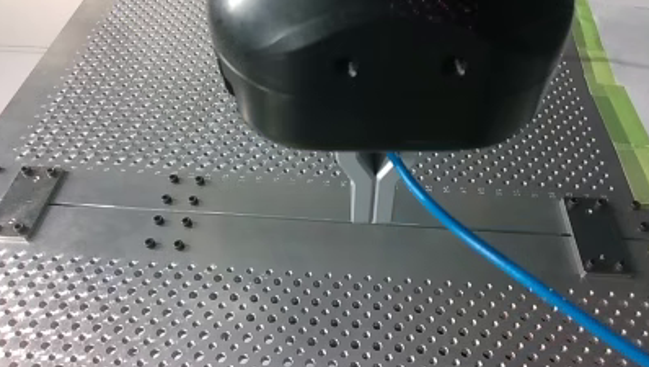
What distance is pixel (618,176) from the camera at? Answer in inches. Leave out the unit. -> 23
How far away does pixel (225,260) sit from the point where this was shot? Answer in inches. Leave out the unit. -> 20
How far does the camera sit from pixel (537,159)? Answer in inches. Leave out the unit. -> 24
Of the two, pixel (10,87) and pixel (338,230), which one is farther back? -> pixel (10,87)
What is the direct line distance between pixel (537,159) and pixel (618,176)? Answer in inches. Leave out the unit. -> 4
